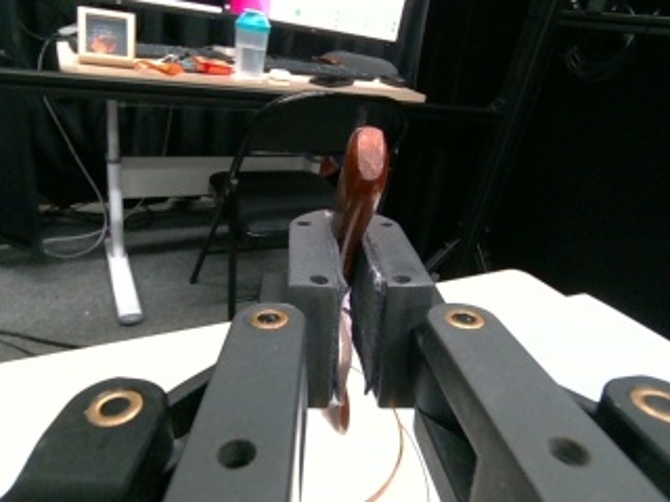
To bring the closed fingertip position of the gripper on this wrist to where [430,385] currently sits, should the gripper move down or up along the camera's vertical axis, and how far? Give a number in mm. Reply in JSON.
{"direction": "down", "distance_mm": 17}

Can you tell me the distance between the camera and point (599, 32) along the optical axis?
120.1 centimetres

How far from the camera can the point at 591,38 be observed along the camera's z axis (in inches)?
48.11

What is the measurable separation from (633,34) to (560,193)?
420mm

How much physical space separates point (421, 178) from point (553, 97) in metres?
0.433

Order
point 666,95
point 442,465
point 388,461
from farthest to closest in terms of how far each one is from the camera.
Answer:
point 666,95 → point 388,461 → point 442,465

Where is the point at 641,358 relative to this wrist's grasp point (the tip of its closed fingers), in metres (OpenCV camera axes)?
(0.328, 0.111, 0.396)

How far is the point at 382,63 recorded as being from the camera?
1990mm

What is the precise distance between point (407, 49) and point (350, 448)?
1.563m

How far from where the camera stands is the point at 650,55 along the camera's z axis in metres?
1.118

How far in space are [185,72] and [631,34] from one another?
1.080m

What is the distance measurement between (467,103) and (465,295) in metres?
0.925

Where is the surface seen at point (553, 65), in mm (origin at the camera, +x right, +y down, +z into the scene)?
(622, -529, 1323)

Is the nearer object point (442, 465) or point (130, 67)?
point (442, 465)

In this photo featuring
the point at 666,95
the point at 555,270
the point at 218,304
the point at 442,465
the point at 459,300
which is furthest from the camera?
the point at 218,304

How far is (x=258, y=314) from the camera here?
0.246 ft

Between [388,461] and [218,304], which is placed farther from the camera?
[218,304]

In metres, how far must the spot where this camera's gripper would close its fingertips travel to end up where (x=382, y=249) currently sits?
0.019

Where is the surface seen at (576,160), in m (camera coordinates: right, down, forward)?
(0.665, -0.251, 1.286)

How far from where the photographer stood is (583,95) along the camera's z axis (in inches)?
49.61

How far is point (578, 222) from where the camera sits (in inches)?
51.05

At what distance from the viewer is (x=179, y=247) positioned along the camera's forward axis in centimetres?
173.3

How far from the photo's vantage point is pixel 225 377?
0.061 m

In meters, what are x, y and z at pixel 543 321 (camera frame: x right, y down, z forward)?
(0.240, 0.081, 0.539)

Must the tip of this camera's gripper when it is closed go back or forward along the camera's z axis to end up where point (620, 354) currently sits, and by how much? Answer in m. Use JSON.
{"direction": "forward", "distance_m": 0.393}

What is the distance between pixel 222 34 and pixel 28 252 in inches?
40.26

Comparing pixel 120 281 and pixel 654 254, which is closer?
pixel 654 254
